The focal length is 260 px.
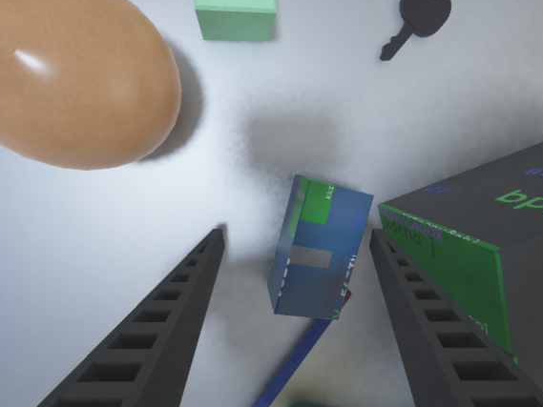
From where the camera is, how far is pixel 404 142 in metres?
0.136

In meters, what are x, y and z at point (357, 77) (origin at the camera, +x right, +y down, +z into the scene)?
(0.043, -0.064, 0.126)

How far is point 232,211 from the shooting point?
0.131 meters

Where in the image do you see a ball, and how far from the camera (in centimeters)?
(60, 66), 6.3 centimeters

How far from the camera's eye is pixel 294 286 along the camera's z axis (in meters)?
0.114

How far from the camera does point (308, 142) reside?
0.129 metres

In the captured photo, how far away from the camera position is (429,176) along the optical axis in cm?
14.2

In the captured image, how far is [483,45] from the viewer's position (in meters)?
0.130

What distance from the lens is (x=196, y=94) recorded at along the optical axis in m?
0.118

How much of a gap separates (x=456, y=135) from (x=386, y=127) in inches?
1.79

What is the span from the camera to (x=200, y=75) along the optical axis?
117 mm

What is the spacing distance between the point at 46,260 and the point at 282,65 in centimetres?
13.5

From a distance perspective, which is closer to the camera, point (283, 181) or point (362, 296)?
point (283, 181)

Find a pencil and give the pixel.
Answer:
[280,381]

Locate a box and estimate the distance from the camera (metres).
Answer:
[317, 248], 0.112 metres

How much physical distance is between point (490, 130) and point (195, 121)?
166 mm

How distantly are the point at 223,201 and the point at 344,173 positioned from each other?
0.207 ft

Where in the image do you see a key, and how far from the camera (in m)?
(420, 12), 0.120 m

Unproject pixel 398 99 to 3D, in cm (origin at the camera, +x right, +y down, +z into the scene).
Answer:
(6.8, -5.5, 13.1)
